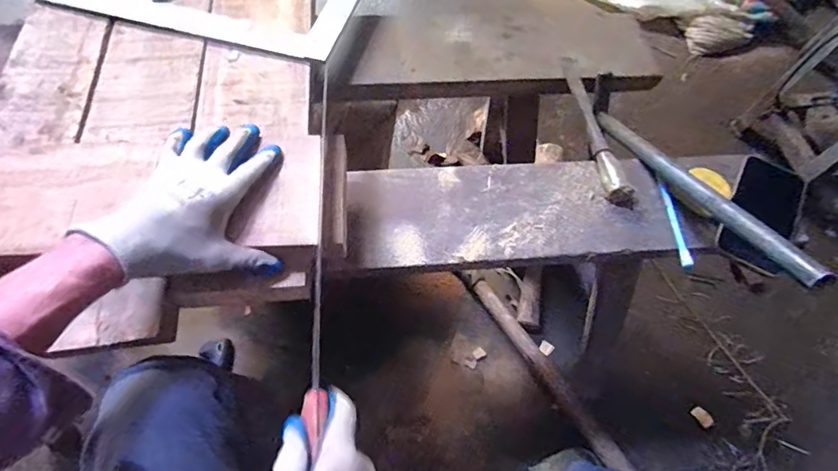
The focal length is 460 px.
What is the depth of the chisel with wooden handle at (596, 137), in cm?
61.2
